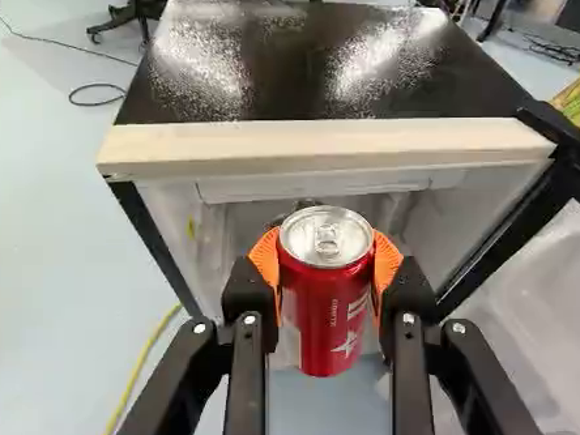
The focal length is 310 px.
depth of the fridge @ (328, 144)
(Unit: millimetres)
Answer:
around 279 millimetres
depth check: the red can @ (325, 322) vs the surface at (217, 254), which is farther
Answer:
the surface at (217, 254)
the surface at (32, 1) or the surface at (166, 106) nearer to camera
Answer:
the surface at (166, 106)
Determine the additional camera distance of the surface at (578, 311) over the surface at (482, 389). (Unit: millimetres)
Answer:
around 209 millimetres
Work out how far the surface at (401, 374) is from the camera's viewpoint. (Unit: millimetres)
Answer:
around 106 millimetres
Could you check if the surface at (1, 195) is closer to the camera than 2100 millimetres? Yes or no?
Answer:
yes
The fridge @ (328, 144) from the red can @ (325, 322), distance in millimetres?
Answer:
around 158 millimetres
